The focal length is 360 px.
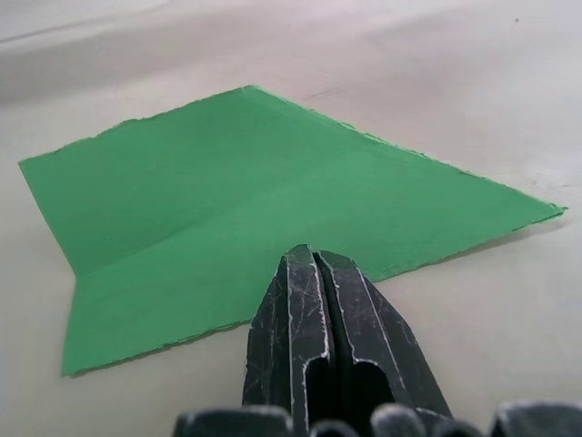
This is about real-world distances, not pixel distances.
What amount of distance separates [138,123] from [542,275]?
15.5 centimetres

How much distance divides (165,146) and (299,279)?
0.309 feet

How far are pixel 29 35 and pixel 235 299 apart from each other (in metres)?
0.268

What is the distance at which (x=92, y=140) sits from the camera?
0.146m

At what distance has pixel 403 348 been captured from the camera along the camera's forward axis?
2.43 inches

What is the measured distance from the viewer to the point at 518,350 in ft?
0.286

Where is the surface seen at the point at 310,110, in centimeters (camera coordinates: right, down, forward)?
(0.8, -4.5, 15.2)

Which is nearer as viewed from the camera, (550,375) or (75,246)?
(550,375)

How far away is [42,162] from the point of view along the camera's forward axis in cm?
14.6

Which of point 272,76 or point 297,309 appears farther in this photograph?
point 272,76

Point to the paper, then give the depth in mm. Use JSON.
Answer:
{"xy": [237, 201], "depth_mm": 126}

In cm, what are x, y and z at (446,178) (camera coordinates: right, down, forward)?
(5.3, -1.3, 12.1)

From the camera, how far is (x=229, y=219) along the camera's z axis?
0.122m

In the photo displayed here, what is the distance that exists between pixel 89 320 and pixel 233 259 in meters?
0.045

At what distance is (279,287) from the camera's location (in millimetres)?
73

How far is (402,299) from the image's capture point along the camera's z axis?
0.323 feet

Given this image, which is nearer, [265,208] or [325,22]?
[265,208]

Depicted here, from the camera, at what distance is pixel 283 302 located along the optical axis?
0.068 meters
